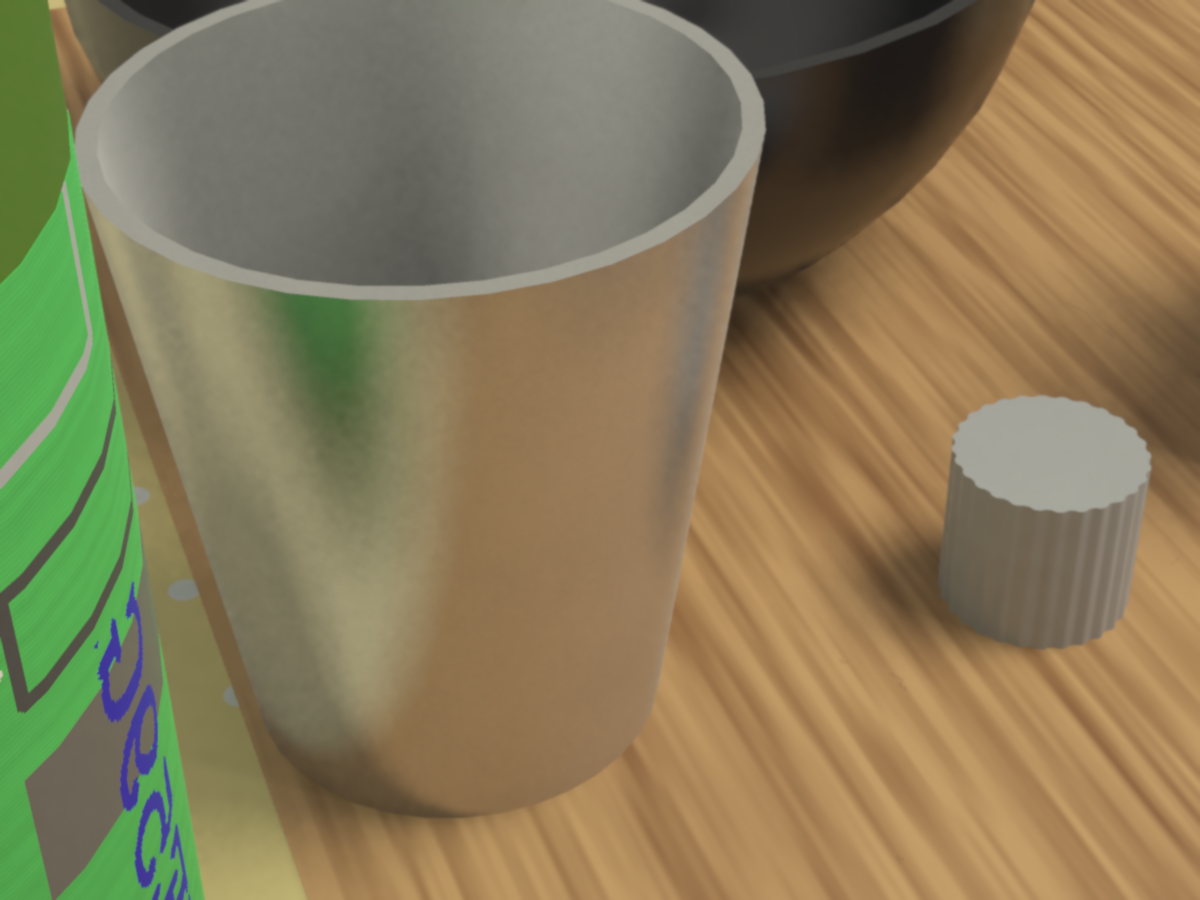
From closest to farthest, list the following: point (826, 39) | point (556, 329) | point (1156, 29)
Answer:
point (556, 329) → point (826, 39) → point (1156, 29)

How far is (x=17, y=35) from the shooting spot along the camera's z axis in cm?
15.4

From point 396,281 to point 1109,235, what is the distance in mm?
176

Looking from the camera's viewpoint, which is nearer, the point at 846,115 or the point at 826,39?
the point at 846,115

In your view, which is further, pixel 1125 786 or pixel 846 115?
pixel 846 115

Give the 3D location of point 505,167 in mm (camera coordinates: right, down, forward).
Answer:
(-15, -43, 339)

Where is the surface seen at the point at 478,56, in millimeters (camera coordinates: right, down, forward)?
(-18, -59, 332)

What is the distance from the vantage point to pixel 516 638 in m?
0.300

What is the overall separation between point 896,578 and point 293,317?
0.143m

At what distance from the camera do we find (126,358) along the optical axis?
16.71 inches

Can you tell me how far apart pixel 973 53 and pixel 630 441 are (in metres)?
0.128

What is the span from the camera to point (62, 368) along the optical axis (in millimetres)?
167

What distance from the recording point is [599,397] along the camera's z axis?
0.276 m

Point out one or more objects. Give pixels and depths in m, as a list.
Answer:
- cap (1042, 521): 0.339 m

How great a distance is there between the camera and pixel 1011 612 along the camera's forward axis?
1.154 feet

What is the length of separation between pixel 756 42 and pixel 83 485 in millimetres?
341

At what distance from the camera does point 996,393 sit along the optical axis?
412 mm

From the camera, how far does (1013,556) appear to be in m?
0.345
